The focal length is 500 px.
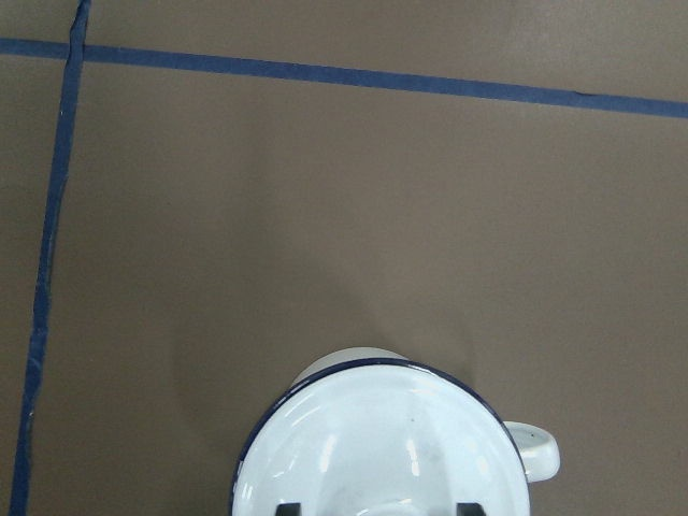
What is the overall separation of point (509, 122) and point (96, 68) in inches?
9.53

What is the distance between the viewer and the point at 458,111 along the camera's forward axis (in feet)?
0.962

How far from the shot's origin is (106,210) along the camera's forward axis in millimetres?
285

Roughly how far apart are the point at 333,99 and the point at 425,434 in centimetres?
19.6

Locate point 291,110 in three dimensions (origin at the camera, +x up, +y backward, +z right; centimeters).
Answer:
(8.7, -29.0, -3.0)

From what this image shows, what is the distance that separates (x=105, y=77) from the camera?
288 mm

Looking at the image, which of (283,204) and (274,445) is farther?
(283,204)

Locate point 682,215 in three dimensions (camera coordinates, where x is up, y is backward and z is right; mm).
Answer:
(26, -294, 200)

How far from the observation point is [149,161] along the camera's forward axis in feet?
0.941

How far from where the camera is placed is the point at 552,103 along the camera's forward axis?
29.5 cm

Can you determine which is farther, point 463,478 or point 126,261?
point 126,261

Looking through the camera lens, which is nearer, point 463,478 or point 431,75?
point 463,478

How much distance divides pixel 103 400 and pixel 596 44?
354 mm

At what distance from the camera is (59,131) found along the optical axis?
0.286m

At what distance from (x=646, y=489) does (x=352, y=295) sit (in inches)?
8.01

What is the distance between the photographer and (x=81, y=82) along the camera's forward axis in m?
0.287

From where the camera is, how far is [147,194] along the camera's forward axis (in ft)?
0.938

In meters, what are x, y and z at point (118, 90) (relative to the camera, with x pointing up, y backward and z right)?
(0.098, -0.288, -0.130)

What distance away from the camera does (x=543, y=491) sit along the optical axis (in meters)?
0.284

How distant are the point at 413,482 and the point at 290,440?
46 millimetres
